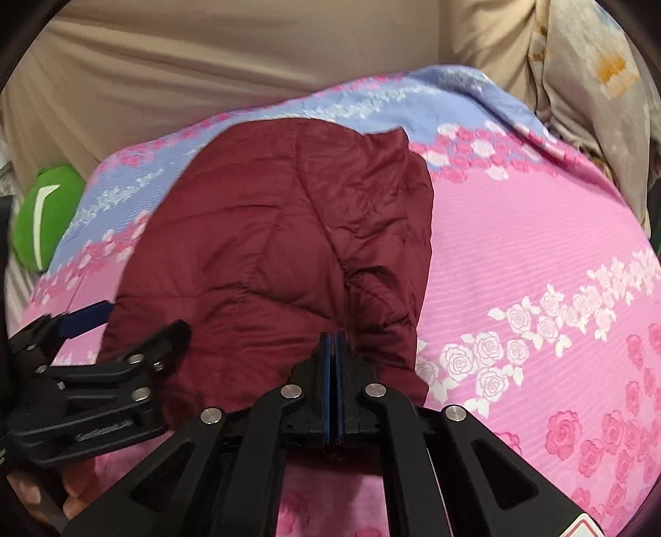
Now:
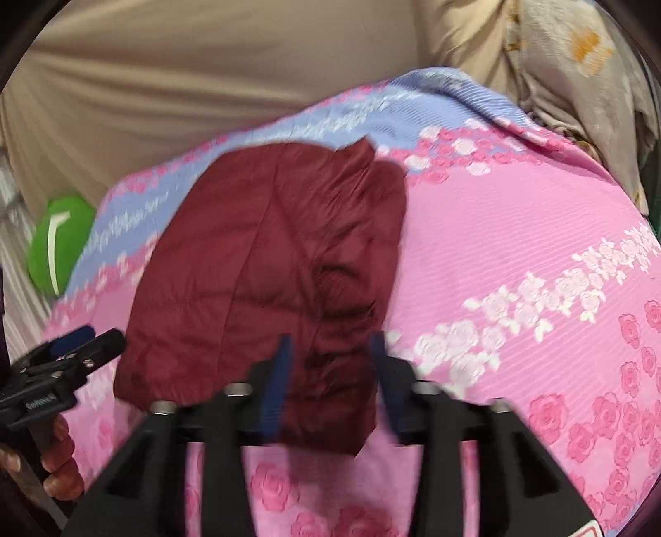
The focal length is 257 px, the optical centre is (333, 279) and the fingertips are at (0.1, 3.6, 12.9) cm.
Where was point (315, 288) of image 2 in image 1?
[345, 289]
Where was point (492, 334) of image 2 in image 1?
[516, 347]
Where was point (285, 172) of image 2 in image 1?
[309, 152]
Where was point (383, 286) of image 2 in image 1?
[416, 291]
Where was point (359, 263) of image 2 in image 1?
[396, 267]
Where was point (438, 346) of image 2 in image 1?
[464, 358]
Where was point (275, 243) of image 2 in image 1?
[299, 232]
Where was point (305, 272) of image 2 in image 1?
[334, 270]
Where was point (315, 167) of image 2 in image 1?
[341, 151]
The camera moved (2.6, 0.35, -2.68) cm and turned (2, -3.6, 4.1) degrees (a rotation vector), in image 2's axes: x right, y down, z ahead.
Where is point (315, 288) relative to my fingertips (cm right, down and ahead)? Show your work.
Same point in image 1: (345, 289)
Lens distortion: small
Corrected for the turn = (345, 289) rotated by (-2, 3.6, -4.1) degrees = (362, 297)
Parallax in x = 362 - 315 = 47 px
Pixels from centre = 362 - 333 = 29 px
Depth = (focal length × move right - pixels from centre × move ahead) / parallax = (257 × 2.6 - 29 × (-2.68)) / 47 = (668.2 - (-77.72)) / 47 = 745.92 / 47 = 15.9 cm
Right of the camera = (x - centre x) × depth / focal length = (315 - 333) × 15.9 / 257 = -1.1 cm
Down from the camera = (y - centre y) × depth / focal length = (288 - 279) × 15.9 / 257 = 0.6 cm
From the fingertips = (right, down, depth) - fingertips = (-1.1, 0.6, 15.9) - (0.1, 3.6, 12.9) = (-1.2, -3.0, 3.0) cm
If I closed now, would that point be between the fingertips? no
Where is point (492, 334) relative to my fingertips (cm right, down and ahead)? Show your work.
Same point in image 1: (516, 347)
Lens distortion: too large to triangulate
Depth ≈ 16.4 cm
Right of the camera ≈ 12.0 cm
Down from the camera ≈ 4.2 cm
From the fingertips = (right, down, depth) - fingertips = (12.0, 4.2, 16.4) - (0.1, 3.6, 12.9) = (11.9, 0.6, 3.5) cm
If I closed now, would that point be between the fingertips? no
